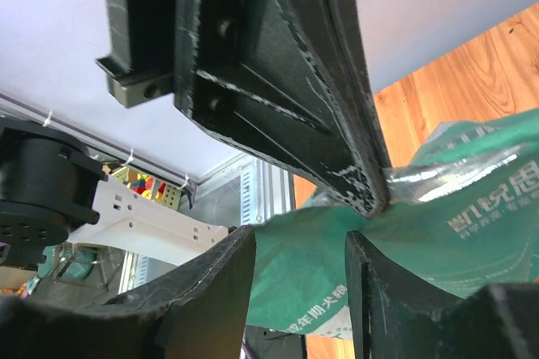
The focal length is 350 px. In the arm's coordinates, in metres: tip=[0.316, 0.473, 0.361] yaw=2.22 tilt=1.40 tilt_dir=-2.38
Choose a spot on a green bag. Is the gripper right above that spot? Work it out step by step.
Green bag: at (476, 174)
Going straight down, the gripper lands at: (475, 323)
Offset right in the picture ~ 0.074 m
Offset up in the picture ~ 0.003 m
Picture right, in the arm's axes = (cos(yaw), sin(yaw)) = (cos(2.22), sin(2.22)) = (-0.605, 0.797)
Picture up, in the arm's axes = (-sin(yaw), cos(yaw)) = (-0.797, -0.605)
Move = offset right * picture right + offset up * picture up = 0.074 * (-0.605, 0.797) + 0.003 * (-0.797, -0.605) = (-0.047, 0.057) m
Goal = tip + move = (0.316, 0.473) + (-0.047, 0.057) = (0.269, 0.530) m
Length of the move = sqrt((-0.047)**2 + 0.057**2) = 0.074 m
Lined up (within 0.02 m)? 0.074 >= 0.02, so no
